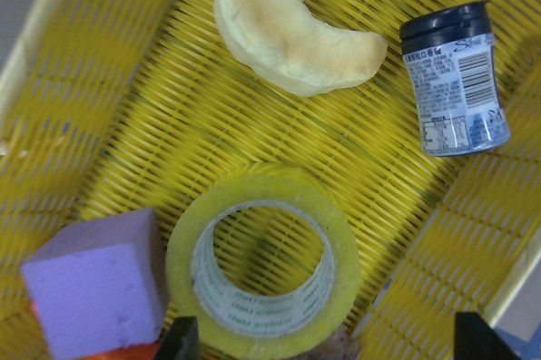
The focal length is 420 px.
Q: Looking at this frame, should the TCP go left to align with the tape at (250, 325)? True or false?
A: true
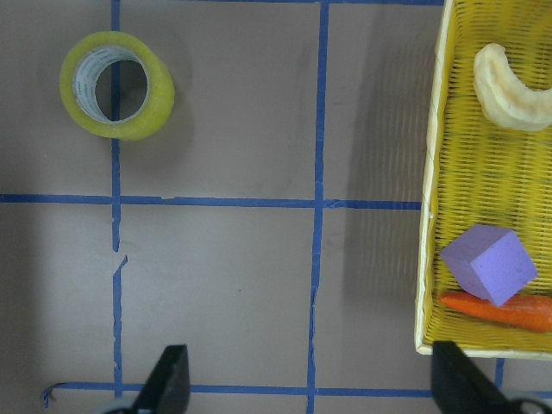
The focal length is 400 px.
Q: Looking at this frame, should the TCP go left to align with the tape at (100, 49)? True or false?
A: true
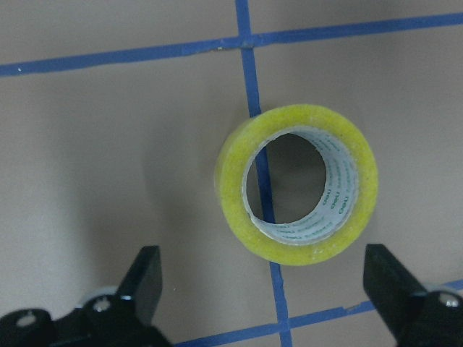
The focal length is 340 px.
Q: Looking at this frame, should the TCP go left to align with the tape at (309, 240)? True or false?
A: false
